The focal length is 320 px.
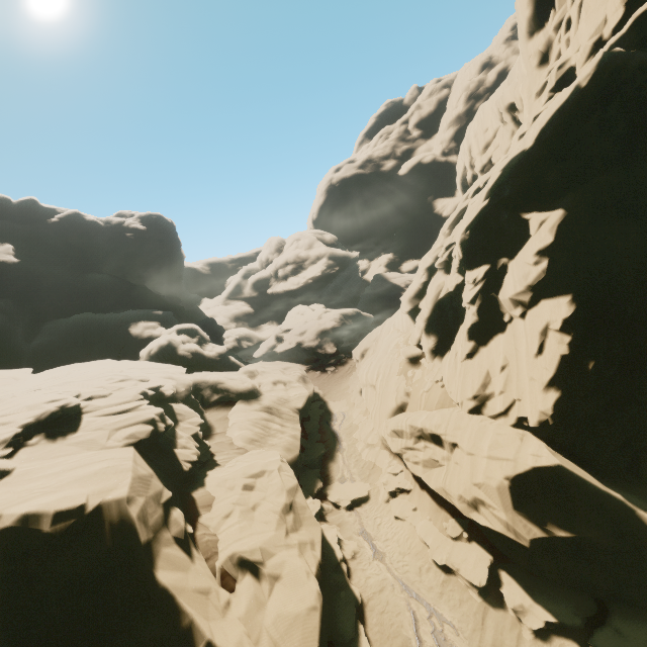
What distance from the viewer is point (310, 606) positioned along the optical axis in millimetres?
11227

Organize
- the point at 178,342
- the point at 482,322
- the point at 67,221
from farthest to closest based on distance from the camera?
1. the point at 67,221
2. the point at 178,342
3. the point at 482,322

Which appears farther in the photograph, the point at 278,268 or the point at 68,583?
the point at 278,268

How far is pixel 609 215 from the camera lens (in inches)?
456

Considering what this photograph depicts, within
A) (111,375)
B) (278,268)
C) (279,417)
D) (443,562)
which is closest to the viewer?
(443,562)

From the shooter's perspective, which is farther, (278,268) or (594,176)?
(278,268)

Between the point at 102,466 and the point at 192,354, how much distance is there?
71.7 feet

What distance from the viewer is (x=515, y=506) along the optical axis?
40.9 feet

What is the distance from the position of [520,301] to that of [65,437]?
20573 millimetres

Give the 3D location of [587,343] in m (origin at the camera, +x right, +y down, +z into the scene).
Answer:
(9.77, 0.73, 11.95)

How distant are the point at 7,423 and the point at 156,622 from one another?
10.7 metres

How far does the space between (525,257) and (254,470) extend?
16.4 m

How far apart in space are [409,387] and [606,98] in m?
17.4

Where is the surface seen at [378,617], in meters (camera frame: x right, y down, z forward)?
(2.20, 11.73, 12.92)

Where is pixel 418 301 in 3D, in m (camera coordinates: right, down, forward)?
(7.44, -1.71, 25.45)

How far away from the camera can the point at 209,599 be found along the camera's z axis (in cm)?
1074

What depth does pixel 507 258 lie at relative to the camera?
1485cm

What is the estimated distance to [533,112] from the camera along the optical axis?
796 inches

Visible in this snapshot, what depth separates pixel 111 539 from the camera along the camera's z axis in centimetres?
1013

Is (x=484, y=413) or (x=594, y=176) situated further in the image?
(x=484, y=413)

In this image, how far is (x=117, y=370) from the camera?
2098cm

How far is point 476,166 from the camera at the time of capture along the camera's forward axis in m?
36.6

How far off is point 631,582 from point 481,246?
559 inches
